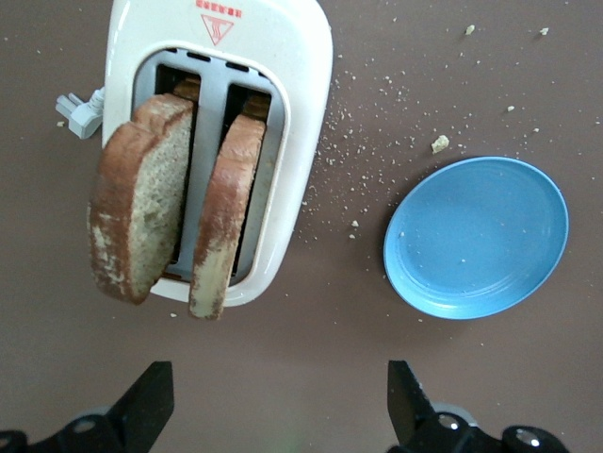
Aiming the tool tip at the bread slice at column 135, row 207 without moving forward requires 67 mm left and 72 mm up.
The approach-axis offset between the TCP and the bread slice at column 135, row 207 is 9 mm.
